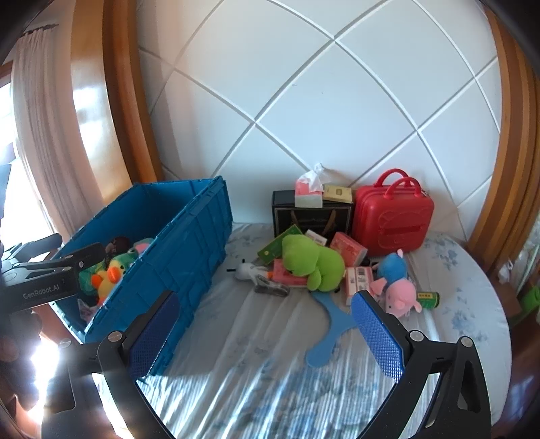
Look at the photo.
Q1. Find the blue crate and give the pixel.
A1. (188, 242)

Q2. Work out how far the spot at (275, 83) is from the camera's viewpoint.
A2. 0.58 meters

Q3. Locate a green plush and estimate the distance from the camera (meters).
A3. (312, 262), 0.55 meters

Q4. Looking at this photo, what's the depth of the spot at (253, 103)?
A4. 0.63 meters

